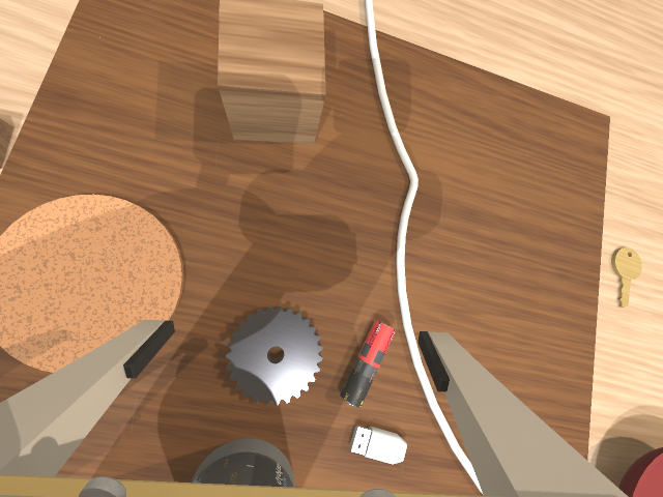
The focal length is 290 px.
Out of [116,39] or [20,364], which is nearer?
[20,364]

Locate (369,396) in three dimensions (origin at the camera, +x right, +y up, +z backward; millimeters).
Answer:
(24, -93, -187)

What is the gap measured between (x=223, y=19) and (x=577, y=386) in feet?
1.06

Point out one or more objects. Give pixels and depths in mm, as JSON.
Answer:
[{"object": "key", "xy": [626, 271], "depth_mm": 232}, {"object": "plug", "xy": [378, 444], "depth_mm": 176}, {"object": "battery", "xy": [367, 363], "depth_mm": 175}, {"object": "block", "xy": [271, 68], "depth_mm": 148}, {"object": "gear", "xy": [269, 371], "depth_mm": 169}, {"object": "coaster", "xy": [83, 278], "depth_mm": 164}]

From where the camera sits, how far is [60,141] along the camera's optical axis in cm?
17.5

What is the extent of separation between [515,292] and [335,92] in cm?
19.5

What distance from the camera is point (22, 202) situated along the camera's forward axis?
0.549 ft

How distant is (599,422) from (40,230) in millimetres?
384

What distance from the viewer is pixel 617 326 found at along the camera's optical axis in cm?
22.8

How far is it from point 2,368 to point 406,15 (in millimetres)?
348

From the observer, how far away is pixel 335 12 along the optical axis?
221 millimetres

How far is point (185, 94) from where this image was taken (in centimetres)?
19.2

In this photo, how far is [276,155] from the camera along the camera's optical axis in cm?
19.7

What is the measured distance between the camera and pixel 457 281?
208mm

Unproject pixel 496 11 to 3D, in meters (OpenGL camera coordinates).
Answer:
(0.139, 0.200, -0.249)

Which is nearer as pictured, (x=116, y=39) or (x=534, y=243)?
(x=116, y=39)

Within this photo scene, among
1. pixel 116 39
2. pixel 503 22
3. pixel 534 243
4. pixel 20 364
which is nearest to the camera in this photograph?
pixel 20 364

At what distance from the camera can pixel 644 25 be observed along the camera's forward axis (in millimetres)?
278
